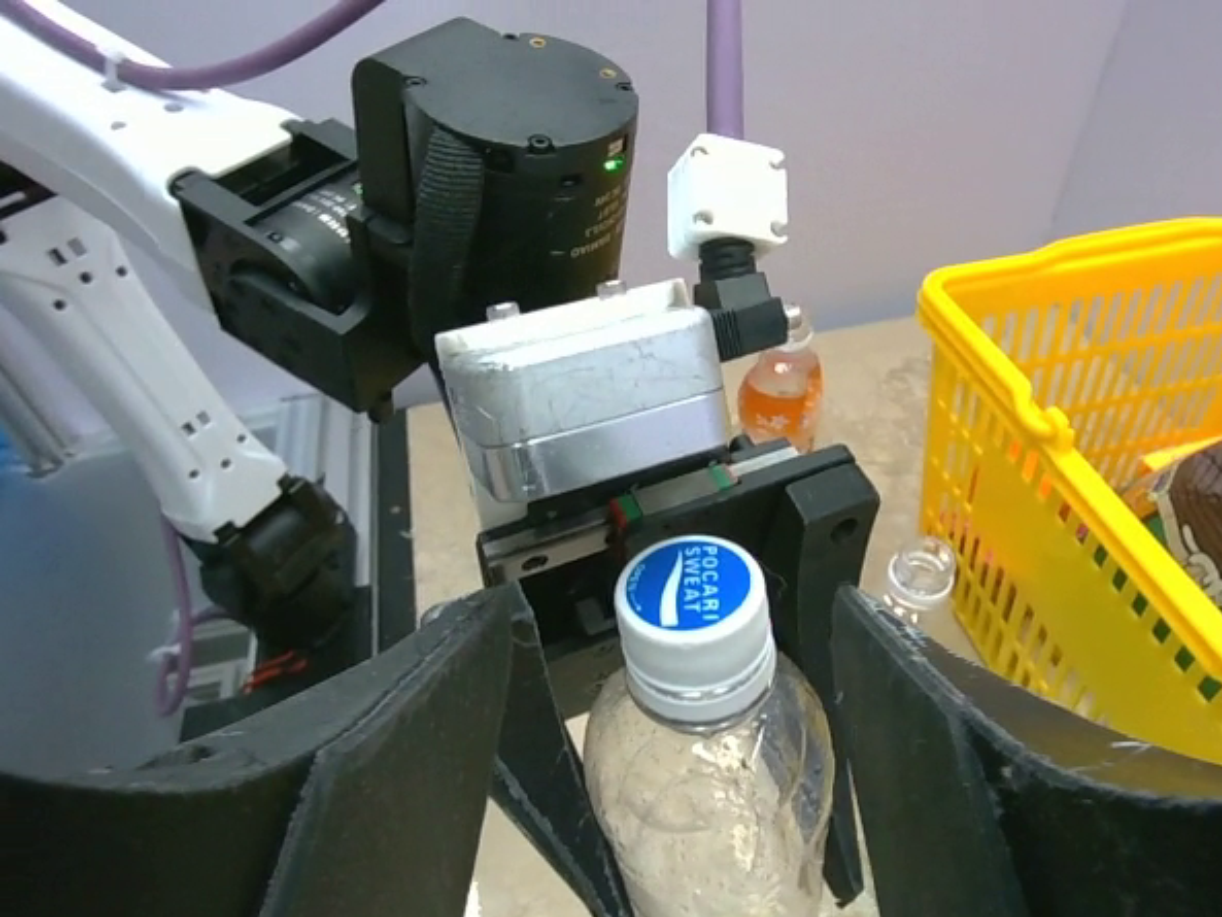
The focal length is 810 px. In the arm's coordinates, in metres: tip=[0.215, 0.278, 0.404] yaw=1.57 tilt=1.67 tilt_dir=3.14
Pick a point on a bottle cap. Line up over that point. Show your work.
Bottle cap: pixel (695, 594)
Going straight down, the gripper lands at: (668, 609)
Offset right in the picture: about 0.005 m
Offset up in the picture: about 0.003 m
Picture right, in the arm's axes = (cos(yaw), sin(yaw)) = (cos(1.57), sin(1.57)) = (0.001, 1.000)
Picture up, in the arm's axes = (-sin(yaw), cos(yaw)) = (-1.000, 0.001)
Move = offset right * picture right + offset up * picture up = 0.005 * (0.001, 1.000) + 0.003 * (-1.000, 0.001) = (-0.003, 0.005) m
Target = tip + move = (0.215, 0.278) + (-0.003, 0.005) = (0.212, 0.283) m
Length of the move = sqrt((-0.003)^2 + 0.005^2) = 0.006 m
Lined up to begin with (within 0.02 m)? 0.006 < 0.02, so yes
